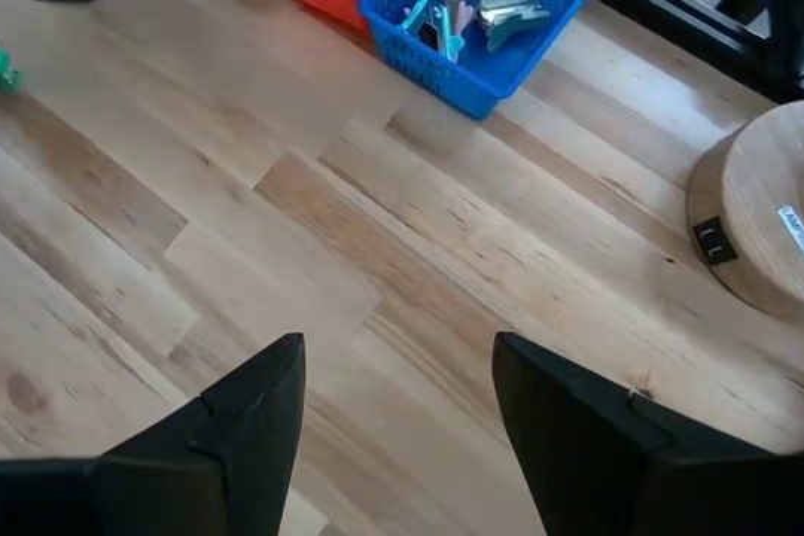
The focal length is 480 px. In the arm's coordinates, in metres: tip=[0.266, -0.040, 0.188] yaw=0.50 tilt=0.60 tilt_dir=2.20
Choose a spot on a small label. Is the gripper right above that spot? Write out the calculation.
Small label: pixel (792, 222)
Going straight down, the gripper lands at: (405, 371)
Gap right in the image: about 0.234 m
Gap up in the image: about 0.085 m
Image right, in the arm's axes = (cos(yaw), sin(yaw)) = (cos(0.50), sin(0.50)) = (0.878, 0.479)
Image up, in the arm's axes = (-sin(yaw), cos(yaw)) = (-0.479, 0.878)
Move = gap right * image right + gap up * image up = 0.234 * (0.878, 0.479) + 0.085 * (-0.479, 0.878) = (0.165, 0.187) m
New position = tip + move = (0.266, -0.040) + (0.165, 0.187) = (0.431, 0.147) m
Distance to move = sqrt(0.165^2 + 0.187^2) = 0.249 m
Lined up (within 0.02 m)? 0.249 >= 0.02, so no
